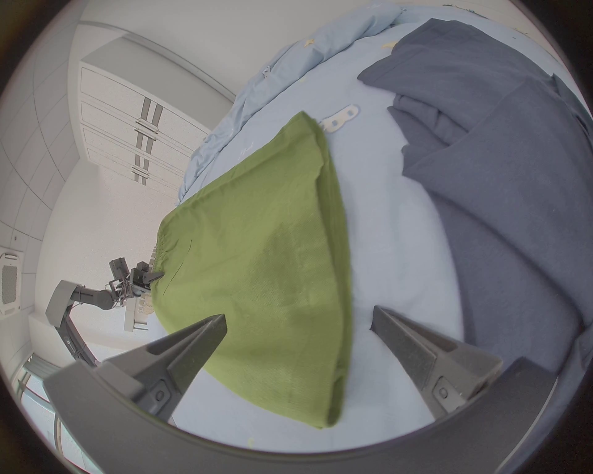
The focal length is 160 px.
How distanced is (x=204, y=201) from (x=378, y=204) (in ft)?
0.83

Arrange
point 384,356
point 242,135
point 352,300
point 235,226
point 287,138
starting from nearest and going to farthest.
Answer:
1. point 384,356
2. point 352,300
3. point 287,138
4. point 235,226
5. point 242,135

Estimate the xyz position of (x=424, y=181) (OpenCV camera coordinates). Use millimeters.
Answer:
(74, -32, 73)

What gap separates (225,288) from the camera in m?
0.14

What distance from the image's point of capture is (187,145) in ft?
3.80

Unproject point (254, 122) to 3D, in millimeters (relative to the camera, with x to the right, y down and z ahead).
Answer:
(-113, -317, 377)

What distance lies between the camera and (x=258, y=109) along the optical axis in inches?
16.16

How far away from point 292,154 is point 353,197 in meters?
0.08

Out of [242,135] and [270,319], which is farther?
[242,135]

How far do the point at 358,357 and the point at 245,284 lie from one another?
0.323 feet

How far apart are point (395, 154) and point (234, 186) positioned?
18.7 centimetres

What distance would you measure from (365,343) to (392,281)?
3.6 centimetres

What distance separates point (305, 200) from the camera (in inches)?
4.52

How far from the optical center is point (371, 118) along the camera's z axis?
0.384 feet

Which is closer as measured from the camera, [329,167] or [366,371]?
[366,371]

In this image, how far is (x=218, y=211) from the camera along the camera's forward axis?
0.718ft

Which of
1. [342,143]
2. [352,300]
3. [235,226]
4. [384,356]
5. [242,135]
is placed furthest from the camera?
[242,135]

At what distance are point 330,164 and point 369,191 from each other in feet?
0.14

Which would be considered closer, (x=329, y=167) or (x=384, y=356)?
(x=384, y=356)

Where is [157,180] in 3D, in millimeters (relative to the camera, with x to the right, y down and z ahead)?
(-1821, -746, 1625)

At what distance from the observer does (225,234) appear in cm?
19.1

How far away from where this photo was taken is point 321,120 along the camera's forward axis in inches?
6.60

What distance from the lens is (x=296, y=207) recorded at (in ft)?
0.38
